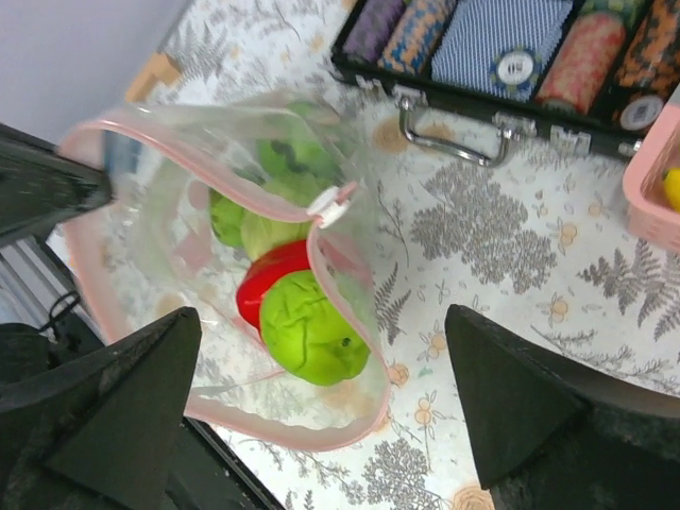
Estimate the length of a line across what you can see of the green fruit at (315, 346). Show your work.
Physical size: about 6.6 cm
Edges: (271, 287), (341, 380)
Size in the image = sqrt((341 - 271)^2 + (380 - 287)^2) = 116 px
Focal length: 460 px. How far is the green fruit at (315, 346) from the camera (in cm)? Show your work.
Distance = focal length * physical size / size in the image = 460 * 6.6 / 116 = 26.2 cm
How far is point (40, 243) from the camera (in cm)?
65.3
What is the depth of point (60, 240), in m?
0.630
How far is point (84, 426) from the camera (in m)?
0.080
